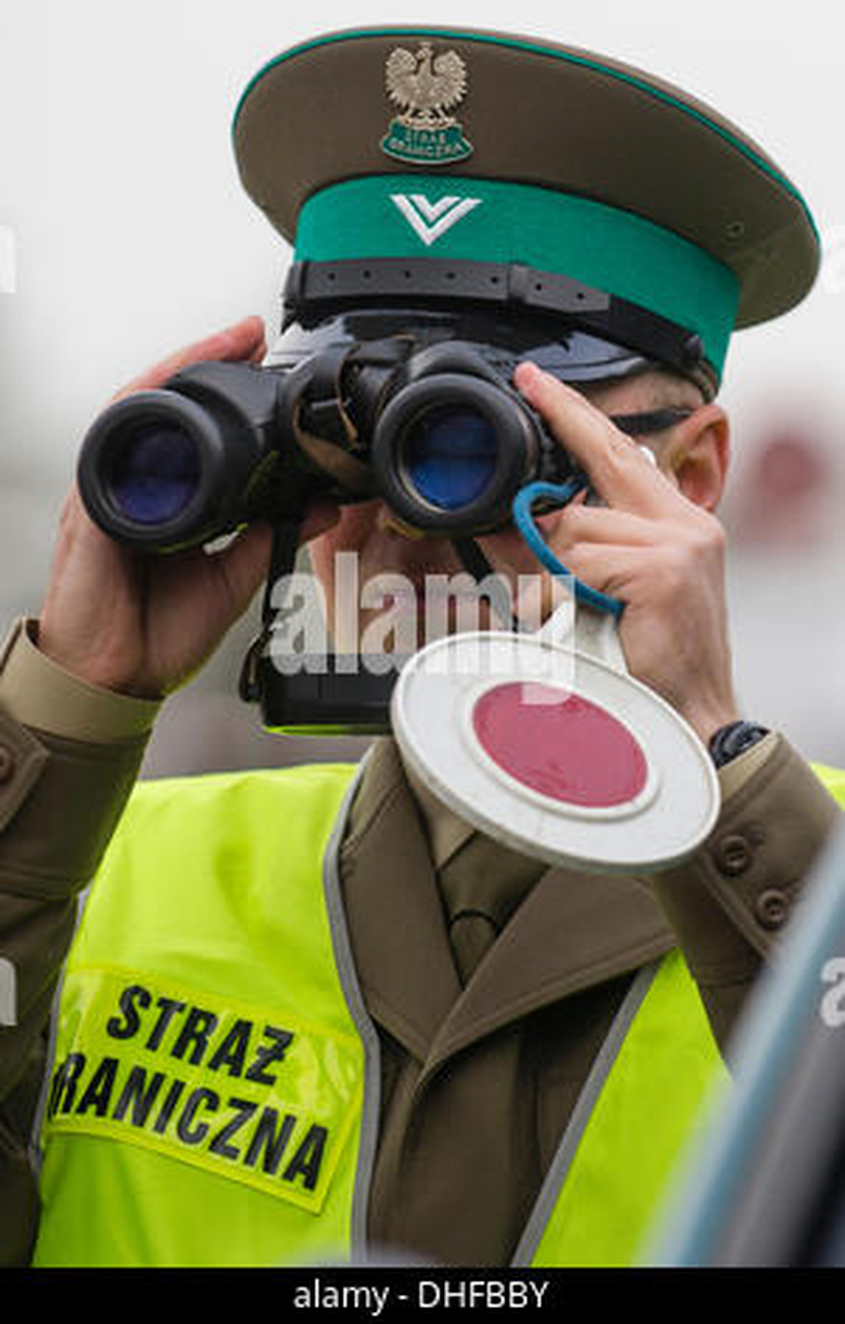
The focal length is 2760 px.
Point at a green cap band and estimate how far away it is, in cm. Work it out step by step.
Position in the image: (528, 243)
Edges: (314, 198), (736, 288)
Span in pixels = √((736 − 314)² + (288 − 198)²) = 431 px
Real span ≈ 20.8 cm
Depth = focal length × real span ÷ span in pixels = 2760 × 20.8 ÷ 431 = 133.2 cm
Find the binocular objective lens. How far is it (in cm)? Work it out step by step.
Position in the image: (449, 457)
Edges: (437, 505), (463, 409)
Span in pixels = √((463 − 437)² + (505 − 409)²) = 99 px
Real span ≈ 4.1 cm
Depth = focal length × real span ÷ span in pixels = 2760 × 4.1 ÷ 99 = 114.3 cm
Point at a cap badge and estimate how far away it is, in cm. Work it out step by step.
Position in the image: (426, 105)
Edges: (423, 43), (429, 164)
Span in pixels = √((429 − 423)² + (164 − 43)²) = 121 px
Real span ≈ 5.9 cm
Depth = focal length × real span ÷ span in pixels = 2760 × 5.9 ÷ 121 = 134.6 cm
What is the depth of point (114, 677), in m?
1.206
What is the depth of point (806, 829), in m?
1.085
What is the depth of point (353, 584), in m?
1.321
